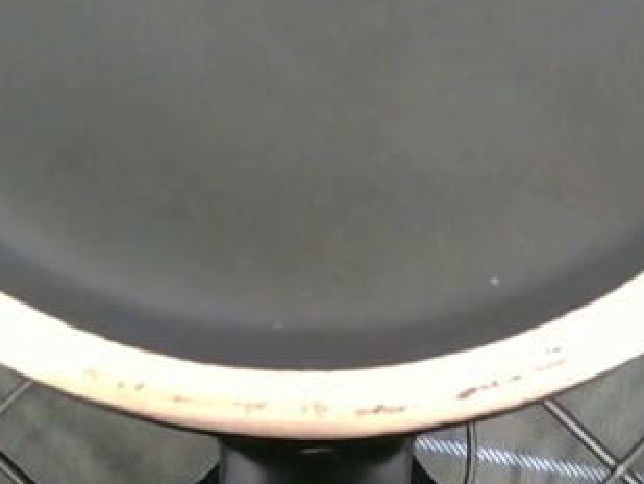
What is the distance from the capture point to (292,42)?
6.1 cm

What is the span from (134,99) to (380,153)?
0.060ft

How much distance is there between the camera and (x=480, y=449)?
0.20 m

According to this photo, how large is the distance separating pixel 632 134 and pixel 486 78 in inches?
0.44

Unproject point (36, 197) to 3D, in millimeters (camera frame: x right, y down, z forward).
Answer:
(-21, -3, 60)

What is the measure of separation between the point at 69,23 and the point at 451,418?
4.0 cm

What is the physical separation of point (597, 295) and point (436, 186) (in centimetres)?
1.4

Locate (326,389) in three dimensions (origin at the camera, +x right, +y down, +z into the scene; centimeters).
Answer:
(0.0, 1.0, 5.4)

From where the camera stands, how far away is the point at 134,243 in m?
0.06

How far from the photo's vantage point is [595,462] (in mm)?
197

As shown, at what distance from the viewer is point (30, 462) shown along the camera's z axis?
0.637 feet

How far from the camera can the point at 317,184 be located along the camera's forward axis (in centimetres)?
6.0

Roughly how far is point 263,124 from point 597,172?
0.95 inches

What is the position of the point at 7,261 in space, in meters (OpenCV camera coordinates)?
(-0.023, 0.002, 0.059)

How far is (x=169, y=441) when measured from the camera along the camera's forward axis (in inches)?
7.70

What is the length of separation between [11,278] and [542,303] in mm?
38

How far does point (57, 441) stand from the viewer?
0.20 m

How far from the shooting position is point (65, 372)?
0.181 feet
